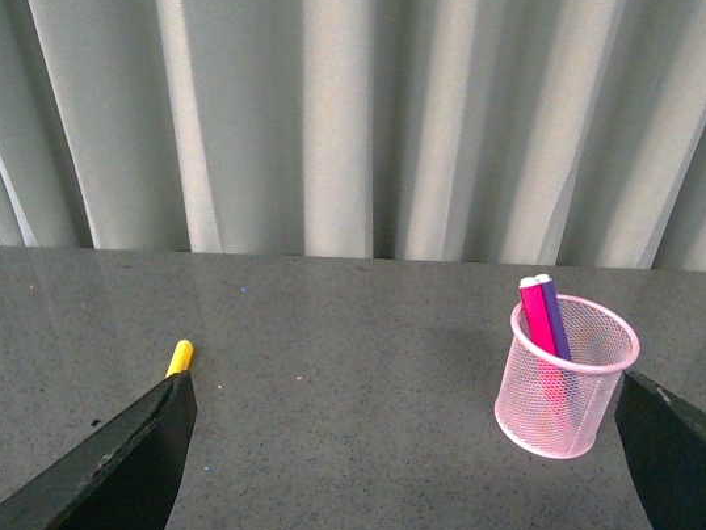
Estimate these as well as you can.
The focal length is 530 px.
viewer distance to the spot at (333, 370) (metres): 0.48
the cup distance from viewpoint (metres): 0.36
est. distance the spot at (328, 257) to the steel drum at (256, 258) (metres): not in the image
